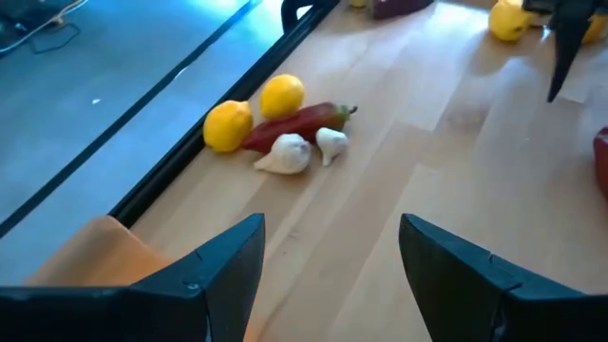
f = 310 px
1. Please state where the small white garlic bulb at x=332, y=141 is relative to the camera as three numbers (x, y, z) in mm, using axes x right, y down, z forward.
(29, -37, 343)
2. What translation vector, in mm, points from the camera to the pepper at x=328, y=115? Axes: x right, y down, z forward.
(25, -68, 357)
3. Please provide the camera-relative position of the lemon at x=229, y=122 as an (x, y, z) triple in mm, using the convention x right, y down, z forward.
(-89, -60, 357)
